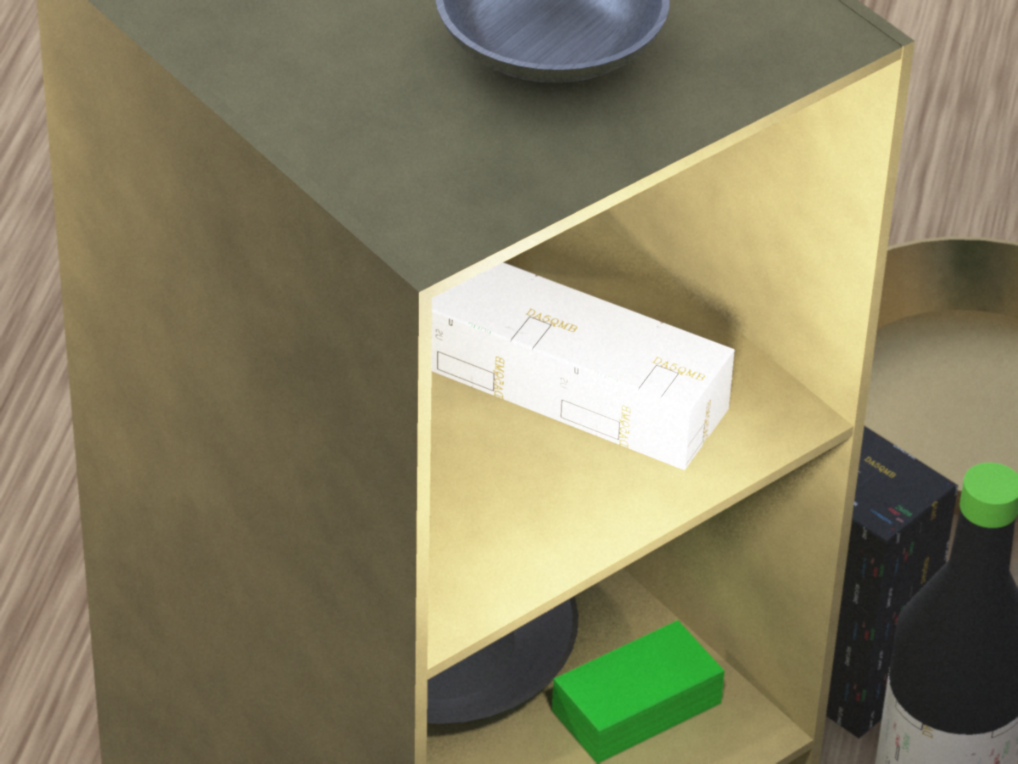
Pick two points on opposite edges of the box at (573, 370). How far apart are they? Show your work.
Physical size ~ 5.8 cm
Opposite edges: (556, 418), (600, 300)
Size in pixels = sqrt((600 - 556)**2 + (418 - 300)**2) = 126 px
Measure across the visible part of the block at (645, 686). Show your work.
Physical size ~ 8.1 cm
Opposite edges: (565, 726), (710, 655)
Size in pixels = sqrt((710 - 565)**2 + (726 - 655)**2) = 161 px
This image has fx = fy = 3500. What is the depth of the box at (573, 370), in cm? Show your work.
Depth = focal length * physical size / size in pixels = 3500 * 5.8 / 126 = 161.1 cm
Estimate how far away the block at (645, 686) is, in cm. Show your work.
Depth = focal length * physical size / size in pixels = 3500 * 8.1 / 161 = 176.1 cm
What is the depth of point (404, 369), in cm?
136.8
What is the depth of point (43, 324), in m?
2.289
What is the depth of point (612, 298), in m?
1.658
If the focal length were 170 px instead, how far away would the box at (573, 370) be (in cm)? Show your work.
Depth = focal length * physical size / size in pixels = 170 * 5.8 / 126 = 7.8 cm
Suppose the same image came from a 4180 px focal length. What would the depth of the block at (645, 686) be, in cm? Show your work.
Depth = focal length * physical size / size in pixels = 4180 * 8.1 / 161 = 210.3 cm
